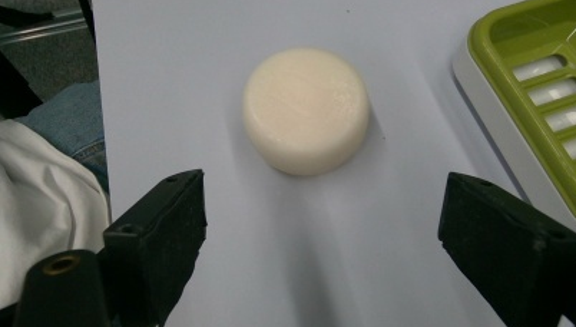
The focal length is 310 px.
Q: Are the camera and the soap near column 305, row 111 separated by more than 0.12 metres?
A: yes
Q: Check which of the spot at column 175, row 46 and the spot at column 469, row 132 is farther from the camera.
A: the spot at column 175, row 46
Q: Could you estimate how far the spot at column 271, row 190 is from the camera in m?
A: 0.175 metres
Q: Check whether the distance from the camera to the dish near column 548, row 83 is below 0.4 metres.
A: yes
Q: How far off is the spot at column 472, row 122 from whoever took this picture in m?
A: 0.184 metres
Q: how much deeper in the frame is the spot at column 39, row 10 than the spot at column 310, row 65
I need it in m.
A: 0.904 metres
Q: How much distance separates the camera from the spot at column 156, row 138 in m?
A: 0.188 metres
